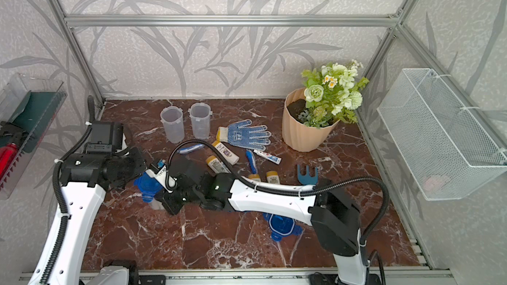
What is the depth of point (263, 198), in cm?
53.7
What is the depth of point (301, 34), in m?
1.034
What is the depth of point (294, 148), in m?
1.039
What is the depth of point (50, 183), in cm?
91.5
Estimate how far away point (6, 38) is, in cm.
72.8
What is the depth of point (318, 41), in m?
1.061
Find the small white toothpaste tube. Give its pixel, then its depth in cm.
(277, 160), 101.6 cm
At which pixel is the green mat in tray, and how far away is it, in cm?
(31, 121), 72.2 cm
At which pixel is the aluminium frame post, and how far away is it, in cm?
(54, 2), 88.5 cm
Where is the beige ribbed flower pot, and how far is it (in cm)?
(301, 137), 95.2 cm
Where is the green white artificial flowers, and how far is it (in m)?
(334, 88), 0.856 m
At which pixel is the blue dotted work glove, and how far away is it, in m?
(255, 137), 1.089 m
